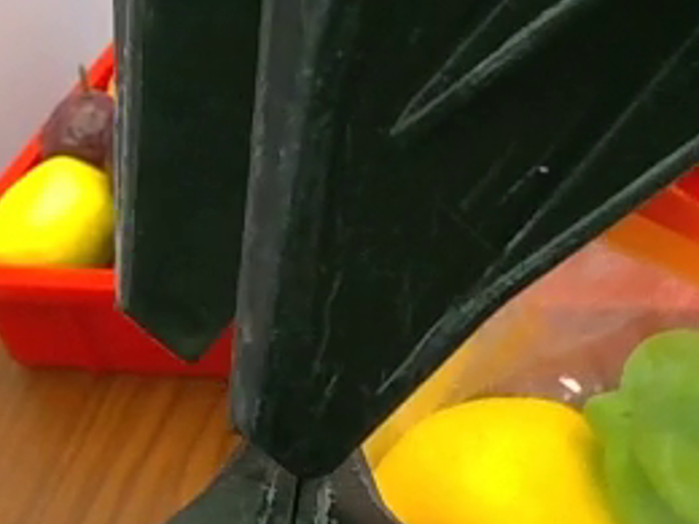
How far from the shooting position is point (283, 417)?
4.20 inches

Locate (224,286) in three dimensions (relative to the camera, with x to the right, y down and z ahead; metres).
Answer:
(-0.016, 0.003, 0.132)

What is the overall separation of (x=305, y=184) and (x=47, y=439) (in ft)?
1.515

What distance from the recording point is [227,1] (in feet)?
0.399

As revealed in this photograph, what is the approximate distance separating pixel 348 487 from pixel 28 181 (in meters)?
0.460

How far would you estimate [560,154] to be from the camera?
4.36 inches

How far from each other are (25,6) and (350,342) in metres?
0.643

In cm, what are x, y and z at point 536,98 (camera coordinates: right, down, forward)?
(1.9, -1.7, 10.6)

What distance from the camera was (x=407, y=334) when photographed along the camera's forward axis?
11.0 cm

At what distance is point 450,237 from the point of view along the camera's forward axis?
0.354ft

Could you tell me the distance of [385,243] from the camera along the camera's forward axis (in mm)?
104

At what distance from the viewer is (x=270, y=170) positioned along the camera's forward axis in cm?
9.9

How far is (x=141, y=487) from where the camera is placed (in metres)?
0.490

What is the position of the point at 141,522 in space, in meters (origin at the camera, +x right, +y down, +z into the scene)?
(-0.094, 0.118, 0.474)

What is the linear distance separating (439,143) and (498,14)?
0.014m

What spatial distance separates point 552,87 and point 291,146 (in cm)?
2.9

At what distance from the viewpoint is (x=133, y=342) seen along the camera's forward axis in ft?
1.723
